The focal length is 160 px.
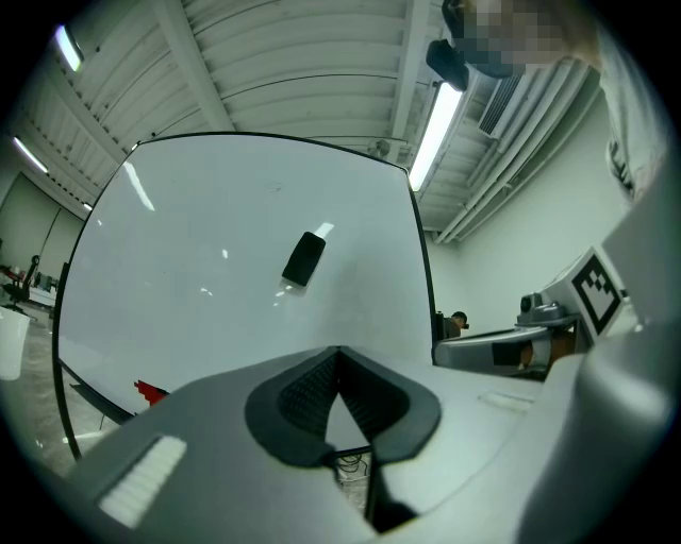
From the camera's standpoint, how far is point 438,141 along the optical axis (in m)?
0.984

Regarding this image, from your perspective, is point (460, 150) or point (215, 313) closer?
point (215, 313)

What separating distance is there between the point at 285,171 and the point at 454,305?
2.652m

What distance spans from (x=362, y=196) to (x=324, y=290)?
29.6 cm

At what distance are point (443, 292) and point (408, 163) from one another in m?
1.840

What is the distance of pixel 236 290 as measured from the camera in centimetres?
26.8

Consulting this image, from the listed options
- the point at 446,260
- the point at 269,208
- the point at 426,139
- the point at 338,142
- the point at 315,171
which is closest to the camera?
the point at 269,208

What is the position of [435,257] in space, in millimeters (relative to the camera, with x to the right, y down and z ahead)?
(1518, -206, 2329)

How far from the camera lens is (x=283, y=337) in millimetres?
271

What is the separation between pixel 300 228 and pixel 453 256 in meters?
2.781

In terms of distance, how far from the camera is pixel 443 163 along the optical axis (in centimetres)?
142.0

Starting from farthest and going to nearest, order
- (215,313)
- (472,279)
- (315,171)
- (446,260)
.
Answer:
(446,260) > (472,279) > (315,171) > (215,313)

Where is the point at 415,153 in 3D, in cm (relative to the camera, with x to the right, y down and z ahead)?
(67.0, -104.4, 116.4)

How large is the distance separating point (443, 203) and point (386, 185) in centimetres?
214.1

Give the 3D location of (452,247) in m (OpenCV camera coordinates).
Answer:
(1.894, -0.398, 2.369)

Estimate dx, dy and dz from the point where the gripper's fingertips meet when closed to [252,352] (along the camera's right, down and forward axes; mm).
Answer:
(-162, 92, 136)

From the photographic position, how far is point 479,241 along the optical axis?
6.237ft

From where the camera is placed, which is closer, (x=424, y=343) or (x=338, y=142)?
(x=424, y=343)

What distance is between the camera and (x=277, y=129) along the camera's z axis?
1.194 m

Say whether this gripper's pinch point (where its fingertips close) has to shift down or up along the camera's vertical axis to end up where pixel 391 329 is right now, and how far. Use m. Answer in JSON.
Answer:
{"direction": "down", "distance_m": 0.082}

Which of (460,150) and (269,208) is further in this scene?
(460,150)

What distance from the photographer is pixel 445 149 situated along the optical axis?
1242mm

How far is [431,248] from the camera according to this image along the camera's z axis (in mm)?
2384

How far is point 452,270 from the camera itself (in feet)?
7.385

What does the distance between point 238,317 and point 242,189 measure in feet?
0.969

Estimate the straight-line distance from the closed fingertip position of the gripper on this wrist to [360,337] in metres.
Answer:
0.224

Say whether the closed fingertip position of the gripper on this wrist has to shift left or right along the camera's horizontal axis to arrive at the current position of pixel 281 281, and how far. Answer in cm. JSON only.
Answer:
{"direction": "left", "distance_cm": 12.2}
